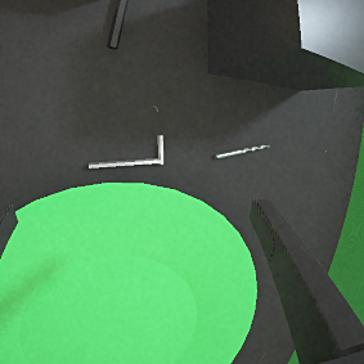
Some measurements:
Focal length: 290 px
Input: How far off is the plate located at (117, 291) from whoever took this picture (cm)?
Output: 19.8
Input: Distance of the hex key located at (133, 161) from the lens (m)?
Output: 0.187
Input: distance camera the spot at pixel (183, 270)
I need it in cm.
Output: 21.7
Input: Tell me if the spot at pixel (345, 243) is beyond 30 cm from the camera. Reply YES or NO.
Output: YES
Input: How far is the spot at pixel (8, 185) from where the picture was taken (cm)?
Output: 15.8
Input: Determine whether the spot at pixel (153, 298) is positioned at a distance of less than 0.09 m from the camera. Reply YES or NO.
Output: NO
